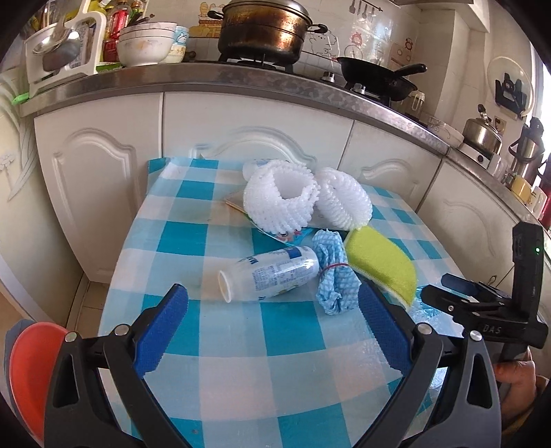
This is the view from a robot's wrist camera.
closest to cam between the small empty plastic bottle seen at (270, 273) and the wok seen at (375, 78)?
small empty plastic bottle
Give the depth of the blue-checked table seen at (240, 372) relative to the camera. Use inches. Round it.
5
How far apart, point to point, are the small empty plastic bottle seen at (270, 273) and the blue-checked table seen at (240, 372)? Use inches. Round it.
4
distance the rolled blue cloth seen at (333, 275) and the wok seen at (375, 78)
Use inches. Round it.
26
